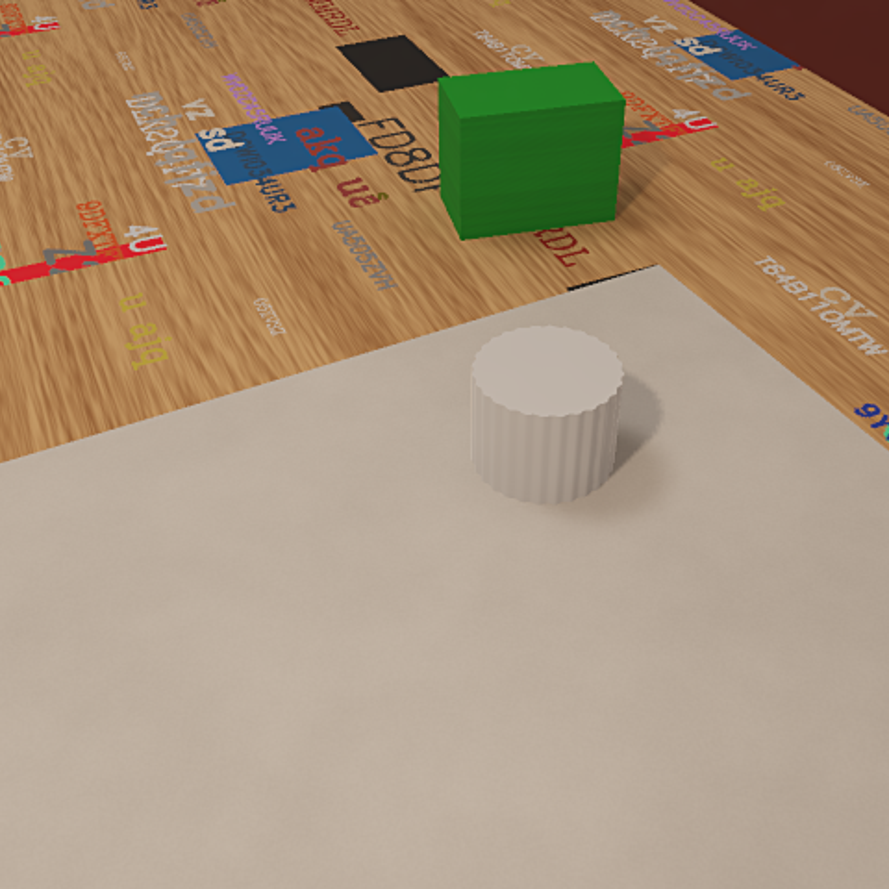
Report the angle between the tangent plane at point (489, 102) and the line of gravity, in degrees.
approximately 90°
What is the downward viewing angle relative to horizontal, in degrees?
approximately 41°
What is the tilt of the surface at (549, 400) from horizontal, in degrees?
approximately 0°
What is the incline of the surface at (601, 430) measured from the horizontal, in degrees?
approximately 89°
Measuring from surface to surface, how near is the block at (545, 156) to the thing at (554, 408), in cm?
approximately 10 cm
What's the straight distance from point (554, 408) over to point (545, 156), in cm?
approximately 14 cm
